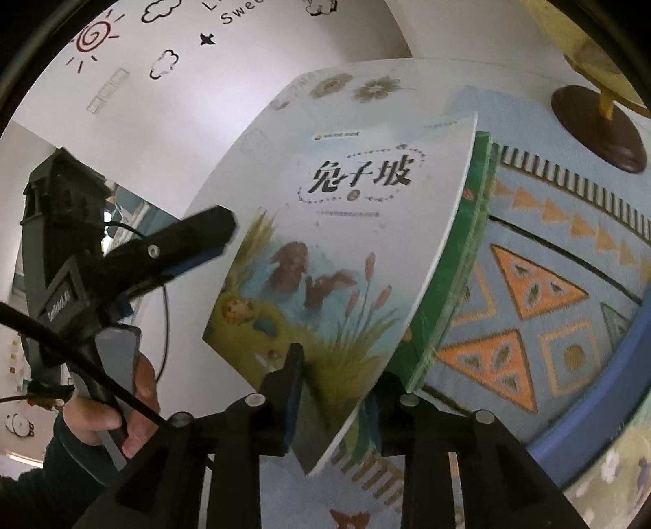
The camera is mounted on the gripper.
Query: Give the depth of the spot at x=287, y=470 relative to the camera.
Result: 6.6in
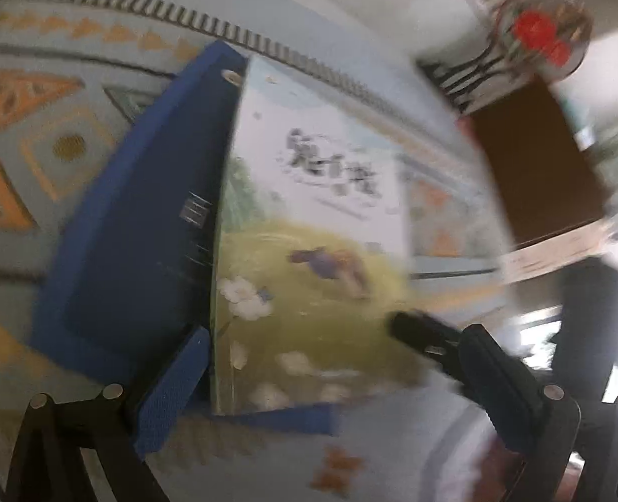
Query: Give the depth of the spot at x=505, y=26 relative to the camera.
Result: 14.0in
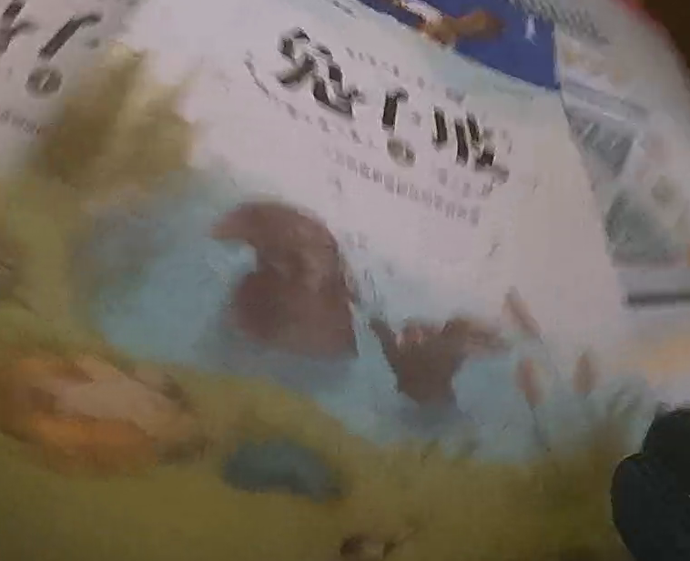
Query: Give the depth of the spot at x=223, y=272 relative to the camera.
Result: 4.8in
